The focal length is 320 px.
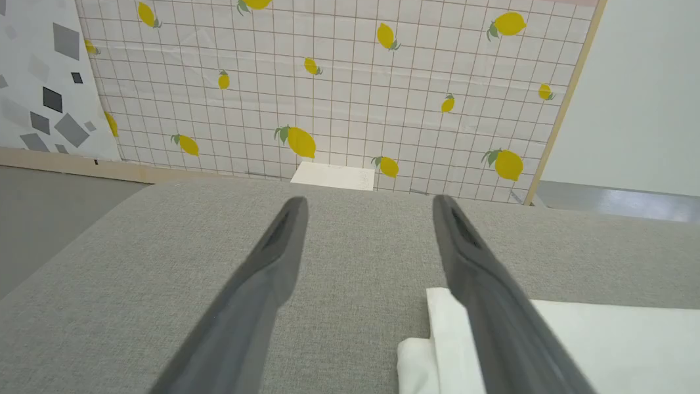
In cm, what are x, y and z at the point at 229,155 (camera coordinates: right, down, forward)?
(-36.9, -12.9, 99.0)

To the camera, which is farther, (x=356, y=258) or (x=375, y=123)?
(x=375, y=123)

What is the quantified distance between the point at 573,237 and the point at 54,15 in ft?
4.035

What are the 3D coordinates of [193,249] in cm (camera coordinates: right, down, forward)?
(-15.3, 5.1, 32.0)

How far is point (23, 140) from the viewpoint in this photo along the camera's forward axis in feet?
3.363

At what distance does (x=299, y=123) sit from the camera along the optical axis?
0.909m

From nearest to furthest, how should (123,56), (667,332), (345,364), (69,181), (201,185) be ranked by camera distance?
1. (345,364)
2. (667,332)
3. (201,185)
4. (123,56)
5. (69,181)

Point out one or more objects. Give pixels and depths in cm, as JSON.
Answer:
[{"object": "lemon-patterned tiled panel", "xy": [331, 71], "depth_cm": 82.5}, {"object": "garment", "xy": [628, 359], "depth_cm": 23.1}]

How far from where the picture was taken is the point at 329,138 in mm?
926

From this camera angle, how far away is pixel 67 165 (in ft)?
3.502

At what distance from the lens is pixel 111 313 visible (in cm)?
25.3

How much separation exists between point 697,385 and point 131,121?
1.222 meters

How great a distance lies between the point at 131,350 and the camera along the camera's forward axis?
0.228 metres

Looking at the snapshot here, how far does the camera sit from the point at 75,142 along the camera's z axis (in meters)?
1.013

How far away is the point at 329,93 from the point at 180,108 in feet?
1.430

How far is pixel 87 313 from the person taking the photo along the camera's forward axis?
0.252 m

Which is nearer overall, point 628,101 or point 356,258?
point 356,258

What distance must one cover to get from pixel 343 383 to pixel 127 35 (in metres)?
0.997
